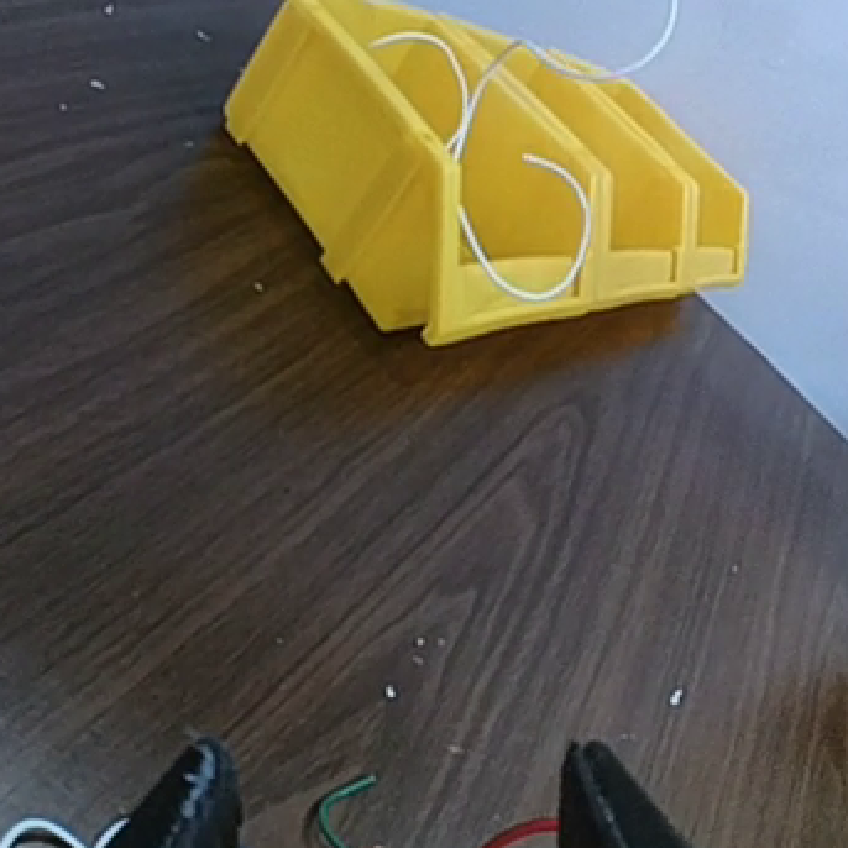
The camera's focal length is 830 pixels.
Aiming the tool tip at the yellow bin @ column 349, row 122 without moving forward requires 0.02 m left and 0.04 m up.
The axial distance from the jaws to the yellow bin @ column 349, row 122 is 0.27 m.
